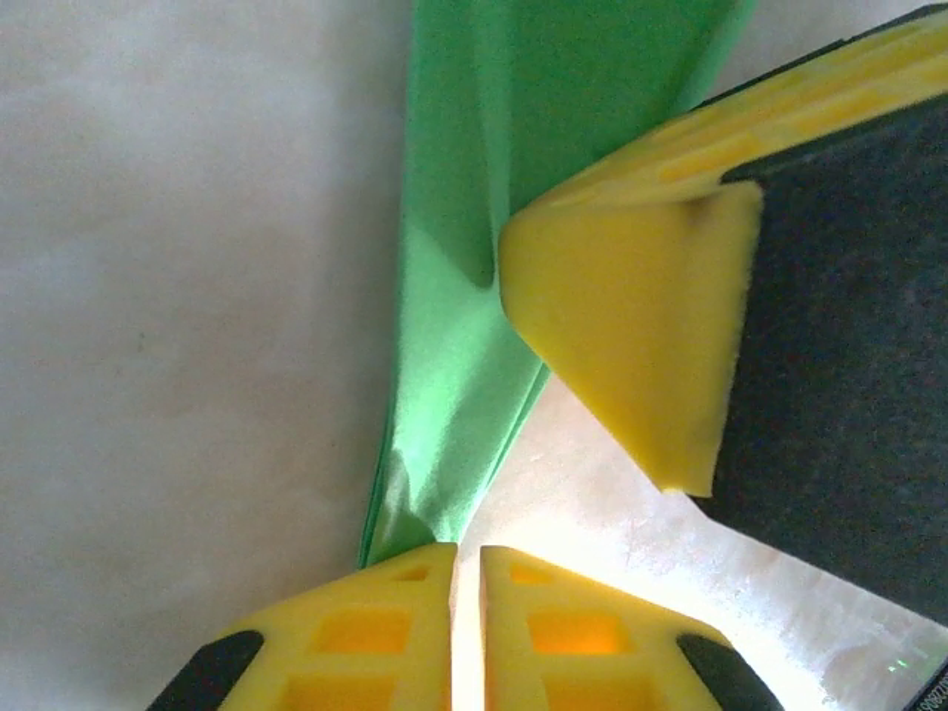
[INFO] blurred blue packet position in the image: blurred blue packet not visible
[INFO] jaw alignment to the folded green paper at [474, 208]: right by 1 millimetre, up by 55 millimetres
